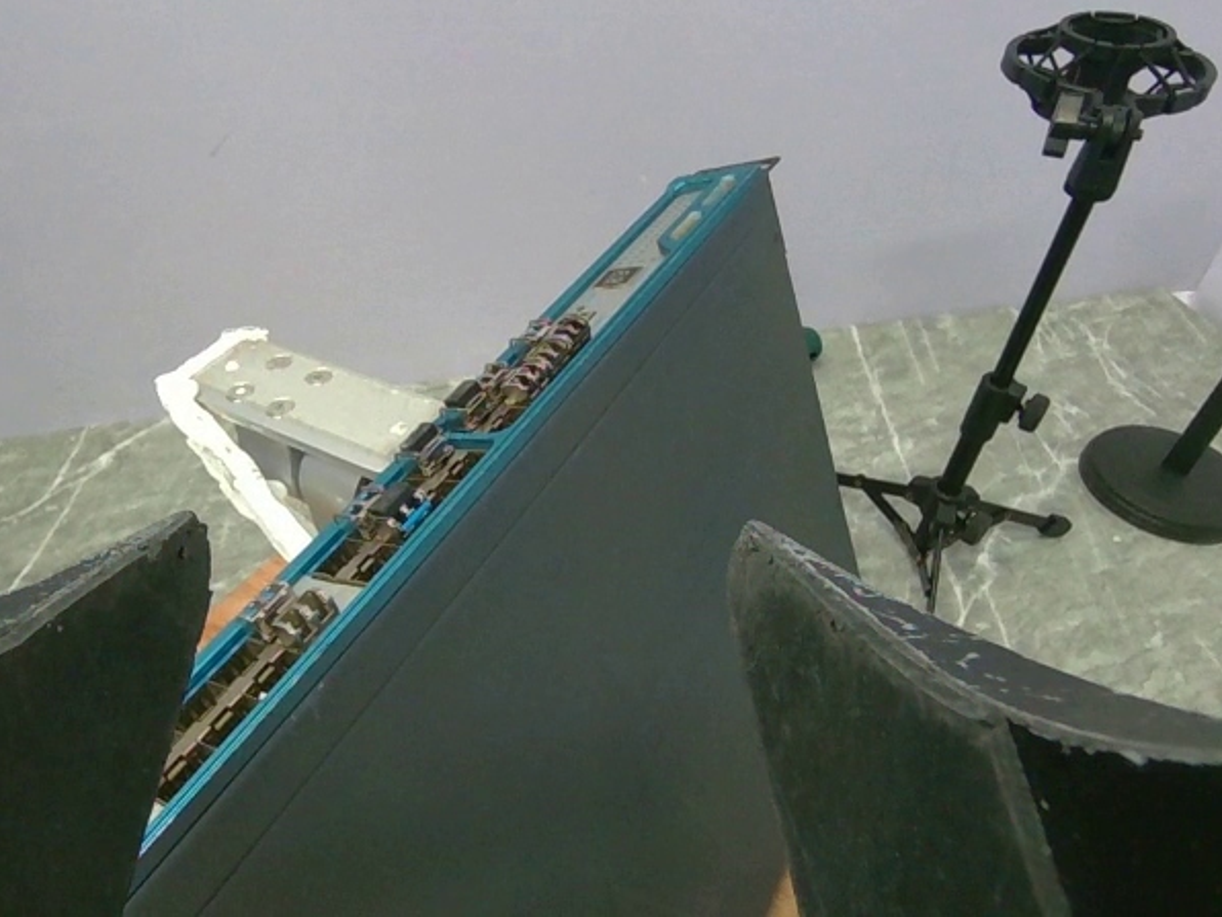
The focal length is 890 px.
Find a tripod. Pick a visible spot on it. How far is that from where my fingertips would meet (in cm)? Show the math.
Where the fingertips would meet: at (467, 534), depth ≈ 14.9 cm
Tripod: at (1077, 60), depth ≈ 43.1 cm
Ahead = object depth − fingertip depth = 43.1 − 14.9 = 28.2 cm
Right of the fingertips ≈ 28.8 cm
Down from the fingertips ≈ -19.9 cm
Distance = √(ahead² + right² + down²) = √(28.2² + 28.8² + (-19.9)²) = 45.0 cm
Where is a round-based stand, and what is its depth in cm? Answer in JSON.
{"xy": [1192, 507], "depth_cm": 61.2}
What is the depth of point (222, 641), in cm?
22.2
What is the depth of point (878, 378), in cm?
74.1
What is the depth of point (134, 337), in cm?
66.5
